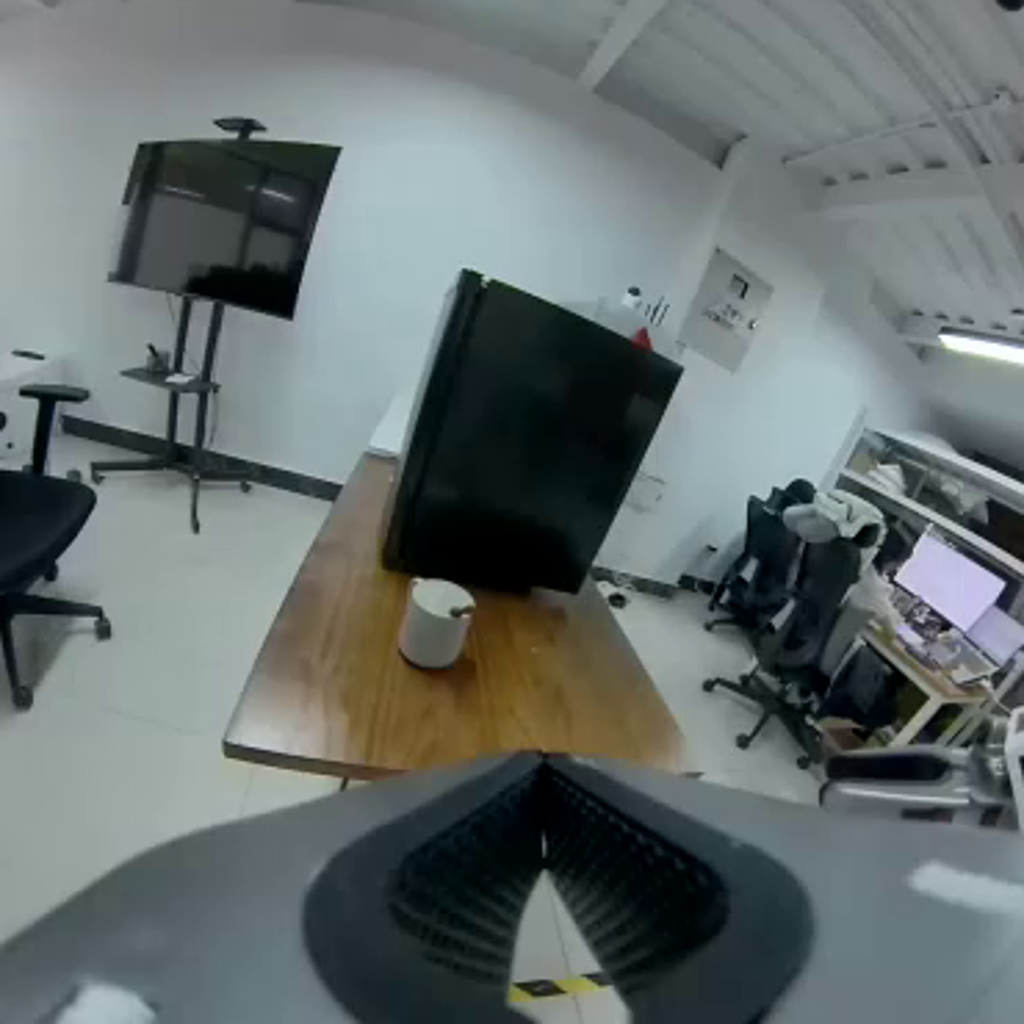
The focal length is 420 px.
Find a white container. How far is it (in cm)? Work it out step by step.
Position in the image: (435, 626)
Opposite edges: (403, 617), (467, 633)
Size in the image = sqrt((467 - 403)^2 + (633 - 617)^2) = 66 px
Physical size: about 8.2 cm
Depth = focal length * physical size / size in the image = 420 * 8.2 / 66 = 52.2 cm
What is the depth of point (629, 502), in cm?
247.2
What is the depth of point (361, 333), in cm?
193.9
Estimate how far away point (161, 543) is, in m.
1.46
